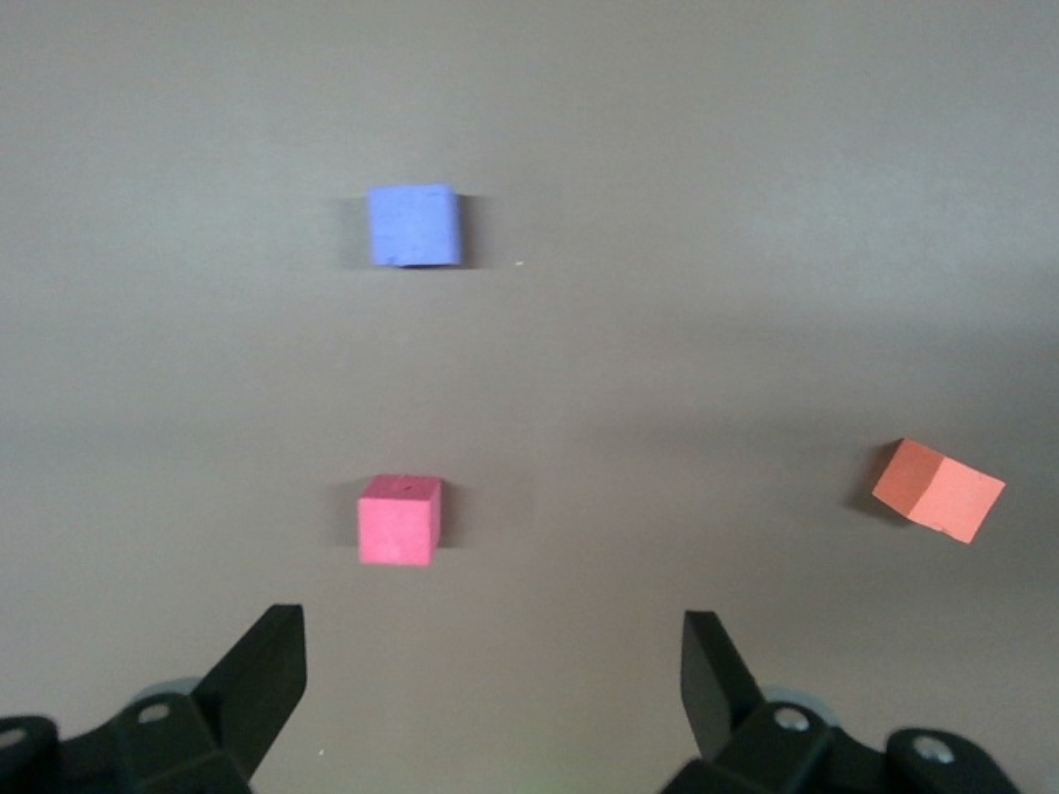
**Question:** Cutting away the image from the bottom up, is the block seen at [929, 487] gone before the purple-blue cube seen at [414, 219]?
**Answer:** yes

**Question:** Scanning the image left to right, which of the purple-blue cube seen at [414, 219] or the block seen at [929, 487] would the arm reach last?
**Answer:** the block

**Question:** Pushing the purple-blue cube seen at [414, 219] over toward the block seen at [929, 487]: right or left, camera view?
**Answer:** right

